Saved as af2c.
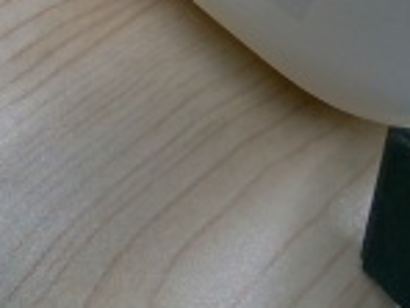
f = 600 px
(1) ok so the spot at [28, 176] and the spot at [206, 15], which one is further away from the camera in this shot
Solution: Farther: the spot at [206, 15]
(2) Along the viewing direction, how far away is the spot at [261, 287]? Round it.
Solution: Roughly 11 centimeters.
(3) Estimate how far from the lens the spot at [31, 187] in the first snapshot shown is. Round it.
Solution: The camera is 11 centimeters from the spot at [31, 187] in the first snapshot shown.
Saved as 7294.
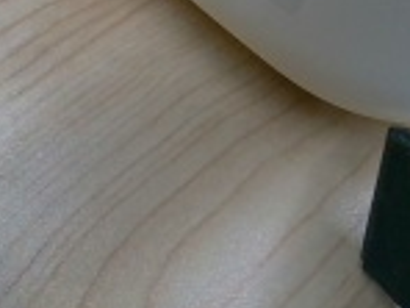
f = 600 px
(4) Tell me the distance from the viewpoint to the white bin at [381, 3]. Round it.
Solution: Close to 9 centimeters.
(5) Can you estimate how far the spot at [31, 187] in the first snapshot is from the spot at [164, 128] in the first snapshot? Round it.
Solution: Best guess: 3 centimeters.
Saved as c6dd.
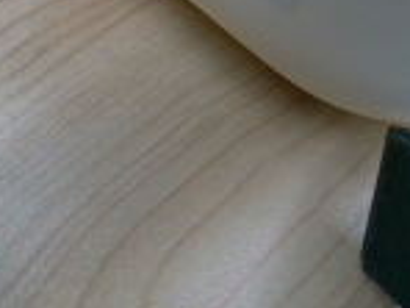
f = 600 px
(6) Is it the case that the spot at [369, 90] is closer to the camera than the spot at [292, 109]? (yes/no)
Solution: Yes
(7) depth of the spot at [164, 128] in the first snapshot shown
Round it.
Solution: Close to 12 centimeters.
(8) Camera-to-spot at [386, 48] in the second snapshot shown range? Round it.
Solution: The depth is 10 centimeters.
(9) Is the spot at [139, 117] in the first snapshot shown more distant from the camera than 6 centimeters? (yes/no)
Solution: Yes
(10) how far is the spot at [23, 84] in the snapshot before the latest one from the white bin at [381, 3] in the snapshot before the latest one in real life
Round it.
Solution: Around 7 centimeters.
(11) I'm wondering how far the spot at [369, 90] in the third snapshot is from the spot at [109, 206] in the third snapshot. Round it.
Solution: My estimate is 5 centimeters.
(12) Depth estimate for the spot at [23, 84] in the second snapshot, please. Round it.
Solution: About 12 centimeters from the camera.
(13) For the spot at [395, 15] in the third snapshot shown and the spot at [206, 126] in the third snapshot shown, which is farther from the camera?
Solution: Farther: the spot at [206, 126] in the third snapshot shown
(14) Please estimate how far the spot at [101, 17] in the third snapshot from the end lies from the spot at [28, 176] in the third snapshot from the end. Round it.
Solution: My estimate is 4 centimeters.
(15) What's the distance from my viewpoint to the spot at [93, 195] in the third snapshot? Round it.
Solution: The spot at [93, 195] in the third snapshot sits about 11 centimeters away.
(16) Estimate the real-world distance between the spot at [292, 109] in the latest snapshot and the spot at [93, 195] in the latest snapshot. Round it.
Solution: About 5 centimeters apart.
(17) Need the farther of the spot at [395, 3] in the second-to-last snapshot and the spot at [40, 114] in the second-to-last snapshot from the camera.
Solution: The more distant is the spot at [40, 114] in the second-to-last snapshot.
